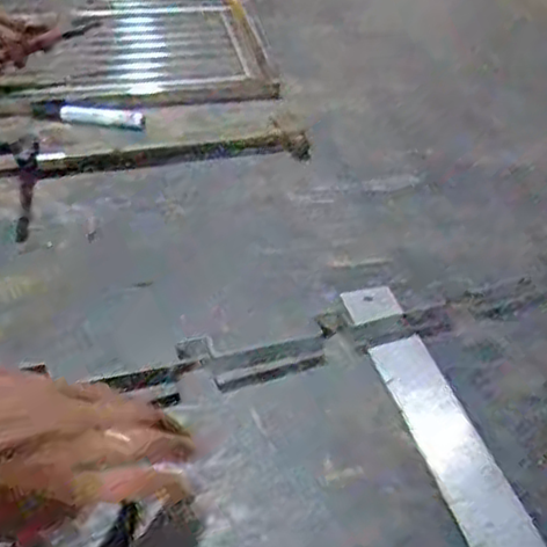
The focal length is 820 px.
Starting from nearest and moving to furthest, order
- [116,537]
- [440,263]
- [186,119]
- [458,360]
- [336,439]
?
[116,537], [336,439], [458,360], [440,263], [186,119]

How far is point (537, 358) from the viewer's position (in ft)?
1.974

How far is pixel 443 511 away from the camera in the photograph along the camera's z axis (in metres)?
0.498

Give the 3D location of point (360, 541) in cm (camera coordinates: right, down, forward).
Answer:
(5.1, 15.6, 48.4)

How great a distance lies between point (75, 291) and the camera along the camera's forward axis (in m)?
0.706

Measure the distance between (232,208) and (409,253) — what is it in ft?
0.677

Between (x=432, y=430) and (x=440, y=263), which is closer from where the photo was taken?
(x=432, y=430)

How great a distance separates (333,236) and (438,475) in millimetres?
299

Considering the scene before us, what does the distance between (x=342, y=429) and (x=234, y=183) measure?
1.232 feet

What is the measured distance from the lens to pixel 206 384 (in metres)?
0.589

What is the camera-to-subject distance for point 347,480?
0.519m

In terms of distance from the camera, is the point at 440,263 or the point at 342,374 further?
the point at 440,263

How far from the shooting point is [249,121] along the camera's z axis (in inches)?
37.02

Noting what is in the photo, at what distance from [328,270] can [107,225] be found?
0.694 ft

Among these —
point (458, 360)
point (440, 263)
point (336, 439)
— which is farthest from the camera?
point (440, 263)

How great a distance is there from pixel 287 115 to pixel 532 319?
16.51 inches

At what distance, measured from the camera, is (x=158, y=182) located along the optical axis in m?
0.837

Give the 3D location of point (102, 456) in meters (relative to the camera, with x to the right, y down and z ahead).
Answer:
(-0.088, 0.095, 0.445)

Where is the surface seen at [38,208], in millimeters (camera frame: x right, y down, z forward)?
(-217, -61, 785)

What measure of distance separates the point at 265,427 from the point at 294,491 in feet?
0.186

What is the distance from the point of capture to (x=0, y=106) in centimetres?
99.3

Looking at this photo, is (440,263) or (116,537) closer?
(116,537)

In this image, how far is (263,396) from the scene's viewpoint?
57.8 cm
